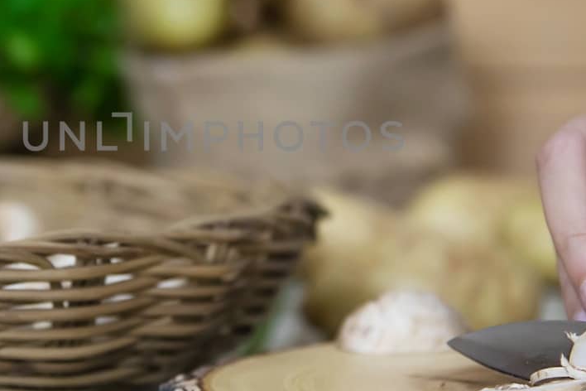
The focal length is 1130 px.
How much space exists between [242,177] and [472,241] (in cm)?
46

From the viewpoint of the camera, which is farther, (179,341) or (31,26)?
(31,26)

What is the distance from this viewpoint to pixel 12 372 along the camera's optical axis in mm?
658

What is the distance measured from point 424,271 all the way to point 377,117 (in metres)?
0.55

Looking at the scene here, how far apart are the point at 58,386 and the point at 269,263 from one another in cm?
16

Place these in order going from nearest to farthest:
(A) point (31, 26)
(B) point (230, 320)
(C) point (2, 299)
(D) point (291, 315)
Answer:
1. (C) point (2, 299)
2. (B) point (230, 320)
3. (D) point (291, 315)
4. (A) point (31, 26)

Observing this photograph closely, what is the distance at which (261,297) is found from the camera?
770mm

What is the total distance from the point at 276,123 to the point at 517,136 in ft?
1.72

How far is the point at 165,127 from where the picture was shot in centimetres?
150

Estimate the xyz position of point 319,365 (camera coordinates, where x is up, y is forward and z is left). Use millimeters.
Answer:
(-98, 665, -15)

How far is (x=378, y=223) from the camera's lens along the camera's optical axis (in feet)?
3.68

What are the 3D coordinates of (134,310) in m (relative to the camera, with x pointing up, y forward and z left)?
(-0.07, 0.67, 0.09)

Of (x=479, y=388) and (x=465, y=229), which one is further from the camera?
(x=465, y=229)

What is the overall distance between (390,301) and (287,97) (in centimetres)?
77

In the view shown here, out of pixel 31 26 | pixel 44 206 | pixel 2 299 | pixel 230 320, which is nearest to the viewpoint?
pixel 2 299

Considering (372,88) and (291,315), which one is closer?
(291,315)

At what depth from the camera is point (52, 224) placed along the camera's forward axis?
94cm

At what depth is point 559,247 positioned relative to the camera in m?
0.64

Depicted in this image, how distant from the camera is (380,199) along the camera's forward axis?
150cm

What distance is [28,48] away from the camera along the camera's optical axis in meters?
1.37

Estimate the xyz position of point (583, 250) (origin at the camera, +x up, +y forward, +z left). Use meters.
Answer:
(-0.03, 0.62, -0.16)

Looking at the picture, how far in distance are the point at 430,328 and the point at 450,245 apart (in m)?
0.32

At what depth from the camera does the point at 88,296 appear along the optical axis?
0.64m
